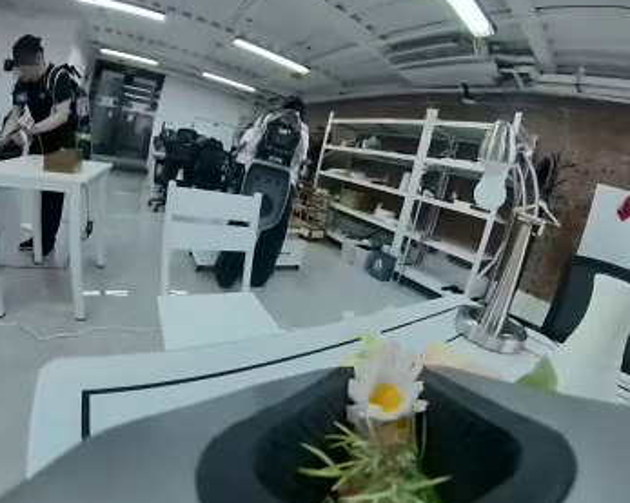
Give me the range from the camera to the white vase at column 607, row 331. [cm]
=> It's 16.6 cm away.
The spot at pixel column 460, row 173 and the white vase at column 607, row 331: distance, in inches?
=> My estimate is 119.0 in.
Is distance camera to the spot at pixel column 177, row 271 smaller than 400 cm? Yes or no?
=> yes
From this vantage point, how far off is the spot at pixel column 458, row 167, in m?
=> Roughly 2.422 m.
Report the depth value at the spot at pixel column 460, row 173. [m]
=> I'd estimate 2.700 m.
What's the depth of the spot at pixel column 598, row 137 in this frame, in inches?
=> It's roughly 64.1 in from the lens.
